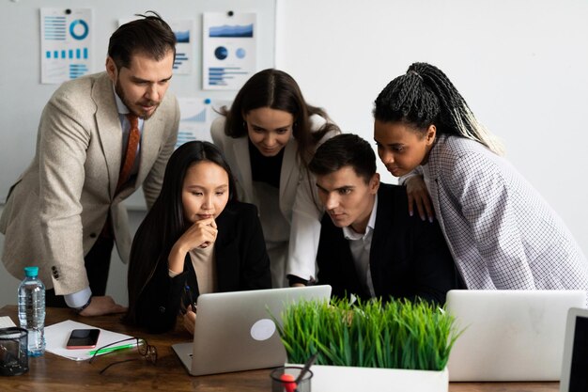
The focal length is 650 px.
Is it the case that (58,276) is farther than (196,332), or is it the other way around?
(58,276)

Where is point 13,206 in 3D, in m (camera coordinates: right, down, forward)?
(-1.06, 0.04, 2.47)

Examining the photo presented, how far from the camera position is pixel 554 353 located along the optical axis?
1.53 metres

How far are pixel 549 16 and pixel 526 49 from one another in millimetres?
176

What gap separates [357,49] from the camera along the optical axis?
300 centimetres

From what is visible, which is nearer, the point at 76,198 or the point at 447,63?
the point at 76,198

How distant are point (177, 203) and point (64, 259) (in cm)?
40

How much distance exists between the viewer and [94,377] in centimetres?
154

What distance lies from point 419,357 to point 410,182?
1.05 meters

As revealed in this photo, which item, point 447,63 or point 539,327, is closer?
point 539,327

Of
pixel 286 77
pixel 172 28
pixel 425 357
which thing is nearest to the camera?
pixel 425 357

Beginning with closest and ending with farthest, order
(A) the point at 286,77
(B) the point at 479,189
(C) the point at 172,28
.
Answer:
(B) the point at 479,189 < (A) the point at 286,77 < (C) the point at 172,28

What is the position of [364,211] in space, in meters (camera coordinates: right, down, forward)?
(0.24, 0.05, 2.21)

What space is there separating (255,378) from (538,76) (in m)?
2.11

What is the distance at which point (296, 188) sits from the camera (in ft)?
8.01

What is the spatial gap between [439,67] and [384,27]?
31cm

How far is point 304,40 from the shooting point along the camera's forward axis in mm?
2998

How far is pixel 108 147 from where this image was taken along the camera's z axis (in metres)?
2.24

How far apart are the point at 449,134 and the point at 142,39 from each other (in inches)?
40.3

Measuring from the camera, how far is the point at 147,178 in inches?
101

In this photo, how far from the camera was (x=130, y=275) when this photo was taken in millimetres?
2102

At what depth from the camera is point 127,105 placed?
2.23 meters

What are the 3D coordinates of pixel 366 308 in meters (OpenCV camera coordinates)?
(0.15, 0.24, 1.39)
